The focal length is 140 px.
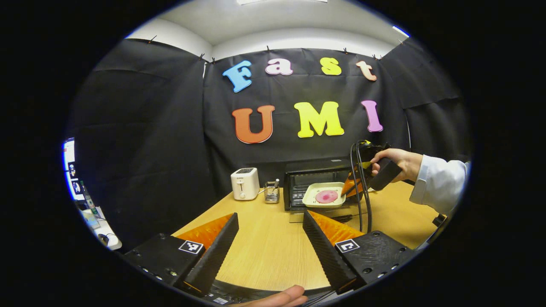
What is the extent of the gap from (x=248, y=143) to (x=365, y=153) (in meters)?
0.73

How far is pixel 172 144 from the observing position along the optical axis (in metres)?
0.61

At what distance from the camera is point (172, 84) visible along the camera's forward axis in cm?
54.9

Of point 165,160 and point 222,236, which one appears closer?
point 222,236

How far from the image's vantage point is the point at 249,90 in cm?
87.4

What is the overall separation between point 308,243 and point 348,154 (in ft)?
2.39

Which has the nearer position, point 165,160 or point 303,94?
point 165,160

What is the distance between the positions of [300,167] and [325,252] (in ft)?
1.51

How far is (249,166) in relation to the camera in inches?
35.52

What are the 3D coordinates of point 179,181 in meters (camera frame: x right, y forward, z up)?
(-0.531, 0.645, -0.164)

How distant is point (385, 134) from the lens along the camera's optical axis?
2.498 feet

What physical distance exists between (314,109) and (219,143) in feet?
2.33

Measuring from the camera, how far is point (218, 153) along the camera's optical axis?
3.037 feet

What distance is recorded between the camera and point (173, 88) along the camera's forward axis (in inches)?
22.46

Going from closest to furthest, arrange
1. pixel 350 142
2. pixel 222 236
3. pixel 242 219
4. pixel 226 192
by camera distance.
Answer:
pixel 222 236, pixel 242 219, pixel 350 142, pixel 226 192

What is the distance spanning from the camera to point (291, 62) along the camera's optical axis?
82.7 centimetres

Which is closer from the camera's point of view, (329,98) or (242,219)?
(242,219)

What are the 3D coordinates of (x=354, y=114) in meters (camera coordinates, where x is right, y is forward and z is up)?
(0.607, 0.820, 0.351)

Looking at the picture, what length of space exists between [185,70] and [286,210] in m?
1.13

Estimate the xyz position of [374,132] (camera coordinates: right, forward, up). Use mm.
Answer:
(750, 776, 199)

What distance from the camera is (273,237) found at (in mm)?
338

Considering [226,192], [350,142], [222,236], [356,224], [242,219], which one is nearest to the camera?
[222,236]

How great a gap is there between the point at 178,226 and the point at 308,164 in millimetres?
833
